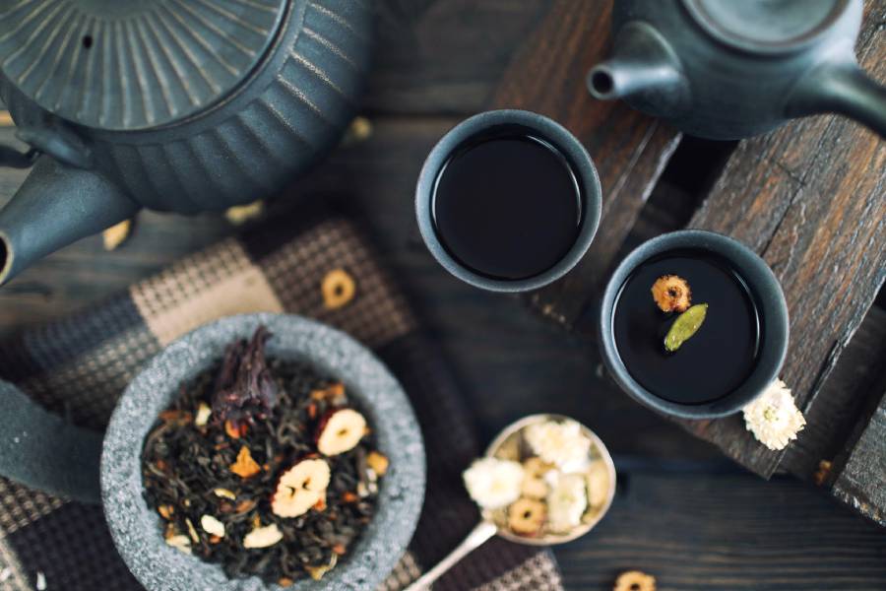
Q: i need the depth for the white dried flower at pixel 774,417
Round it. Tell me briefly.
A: 41 cm, roughly.
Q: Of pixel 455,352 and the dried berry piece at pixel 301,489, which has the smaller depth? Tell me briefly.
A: Looks like the dried berry piece at pixel 301,489.
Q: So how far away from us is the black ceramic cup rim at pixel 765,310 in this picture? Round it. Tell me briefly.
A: Roughly 40 cm.
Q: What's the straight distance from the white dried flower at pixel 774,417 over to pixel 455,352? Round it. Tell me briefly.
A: Around 15 cm, point to point.
